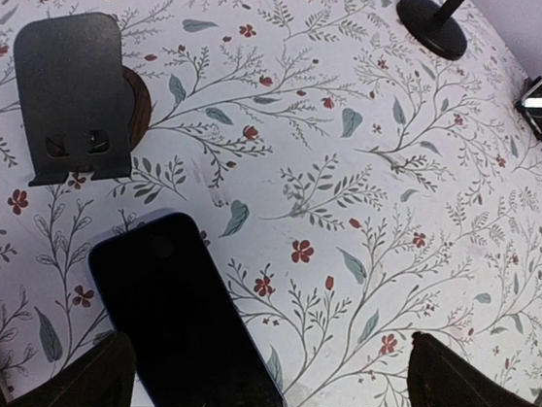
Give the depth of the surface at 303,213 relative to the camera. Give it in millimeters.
232 mm
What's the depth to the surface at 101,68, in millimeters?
160 mm
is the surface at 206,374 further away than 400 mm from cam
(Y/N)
N
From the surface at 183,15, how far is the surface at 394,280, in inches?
11.4 in
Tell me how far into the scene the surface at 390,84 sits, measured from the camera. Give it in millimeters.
301 mm
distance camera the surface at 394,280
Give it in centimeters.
23.5 cm
